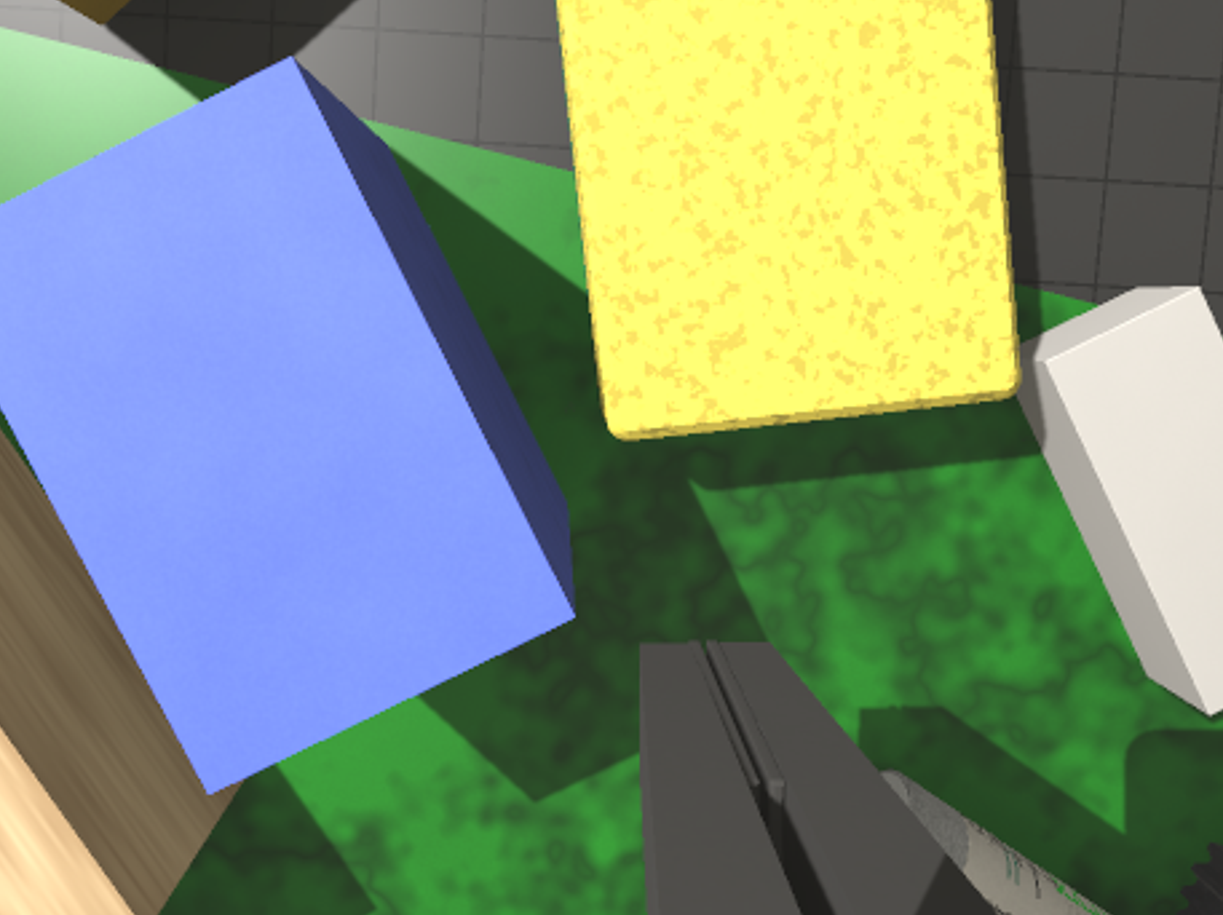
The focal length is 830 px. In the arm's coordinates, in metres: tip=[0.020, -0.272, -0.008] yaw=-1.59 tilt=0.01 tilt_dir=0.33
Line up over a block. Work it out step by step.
Block: pixel (263, 418)
Going straight down, the gripper lands at: (643, 540)
Error right in the image ≈ -0.056 m
Error up in the image ≈ 0.034 m
Image right, in the arm's axes = (cos(yaw), sin(yaw)) = (cos(-1.59), sin(-1.59)) = (-0.019, -1.000)
Image up, in the arm's axes = (-sin(yaw), cos(yaw)) = (1.000, -0.019)
Move = error right × image right + error up × image up = -0.056 × (-0.019, -1.000) + 0.034 × (1.000, -0.019) = (0.035, 0.055) m
Target = tip + move = (0.020, -0.272) + (0.035, 0.055) = (0.055, -0.217) m
Length of the move = √(0.035² + 0.055²) = 0.065 m
Lined up already (within 0.02 m)? 0.065 ≥ 0.02, so no
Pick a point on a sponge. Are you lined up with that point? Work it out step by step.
Sponge: pixel (782, 89)
Going straight down, the gripper lands at: (643, 540)
Error right in the image ≈ 0.019 m
Error up in the image ≈ 0.083 m
Image right, in the arm's axes = (cos(yaw), sin(yaw)) = (cos(-1.59), sin(-1.59)) = (-0.019, -1.000)
Image up, in the arm's axes = (-sin(yaw), cos(yaw)) = (1.000, -0.019)
Move = error right × image right + error up × image up = 0.019 × (-0.019, -1.000) + 0.083 × (1.000, -0.019) = (0.083, -0.021) m
Target = tip + move = (0.020, -0.272) + (0.083, -0.021) = (0.103, -0.293) m
Length of the move = √(0.083² + (-0.021)²) = 0.086 m
Lined up (within 0.02 m)? 0.086 ≥ 0.02, so no
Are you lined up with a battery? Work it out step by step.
Battery: pixel (1042, 905)
Going straight down, the gripper lands at: (643, 540)
Error right in the image ≈ 0.073 m
Error up in the image ≈ -0.066 m
Image right, in the arm's axes = (cos(yaw), sin(yaw)) = (cos(-1.59), sin(-1.59)) = (-0.019, -1.000)
Image up, in the arm's axes = (-sin(yaw), cos(yaw)) = (1.000, -0.019)
Move = error right × image right + error up × image up = 0.073 × (-0.019, -1.000) + (-0.066) × (1.000, -0.019) = (-0.067, -0.072) m
Target = tip + move = (0.020, -0.272) + (-0.067, -0.072) = (-0.047, -0.344) m
Length of the move = √((-0.067)² + (-0.072)²) = 0.098 m
Lined up (within 0.02 m)? 0.098 ≥ 0.02, so no
